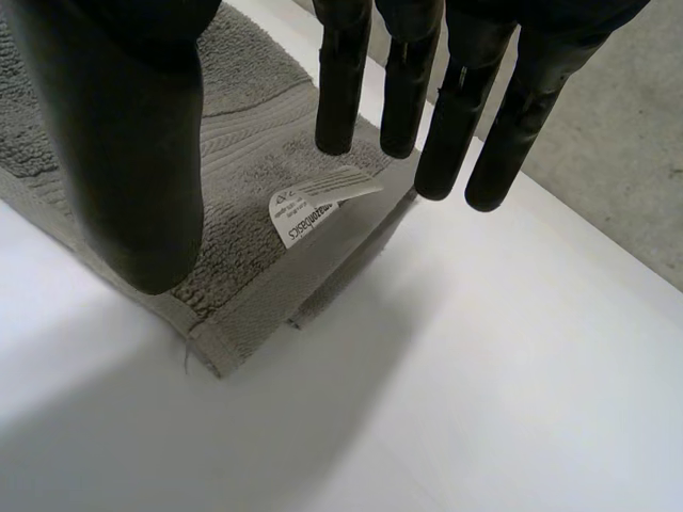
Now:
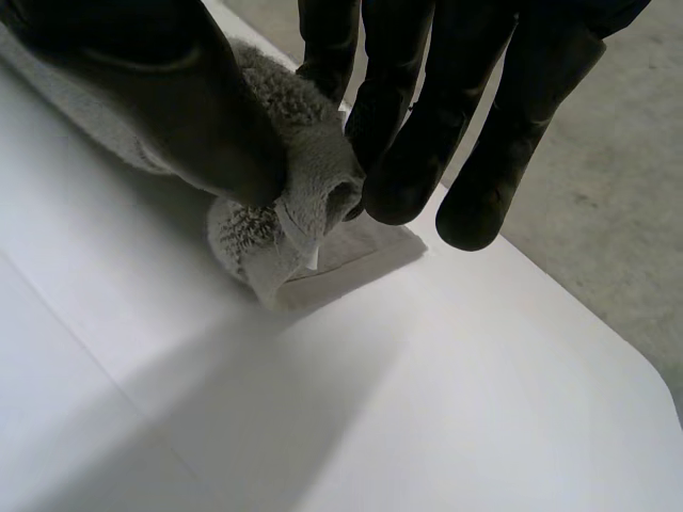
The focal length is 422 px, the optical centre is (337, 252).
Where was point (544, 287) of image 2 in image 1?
[638, 268]
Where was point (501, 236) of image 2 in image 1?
[580, 217]
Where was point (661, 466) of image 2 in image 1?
out of view
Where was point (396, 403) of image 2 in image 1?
[553, 379]
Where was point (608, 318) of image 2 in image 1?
out of view
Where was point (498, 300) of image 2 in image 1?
[605, 278]
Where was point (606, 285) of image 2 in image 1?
out of view
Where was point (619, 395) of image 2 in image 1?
out of view
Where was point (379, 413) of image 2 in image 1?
[540, 388]
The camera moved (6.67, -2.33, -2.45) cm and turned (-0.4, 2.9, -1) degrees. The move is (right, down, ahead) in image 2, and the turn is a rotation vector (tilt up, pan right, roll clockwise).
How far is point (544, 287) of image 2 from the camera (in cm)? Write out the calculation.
Same point in image 1: (638, 268)
Lens distortion: small
Corrected for the turn = (638, 268) rotated by (0.4, -2.9, 1) degrees = (607, 269)
Parallax in x = 607 - 544 = 63 px
Pixels from centre = 607 - 337 = 270 px
Depth = (focal length * move right - pixels from centre * move ahead) / parallax = (422 * 6.67 - 270 * (-2.45)) / 63 = (2814.74 - (-661.5)) / 63 = 3476.24 / 63 = 55.2 cm
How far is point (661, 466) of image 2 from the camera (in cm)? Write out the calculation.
Same point in image 1: out of view, so can't triangulate
Depth ≈ 37.8 cm
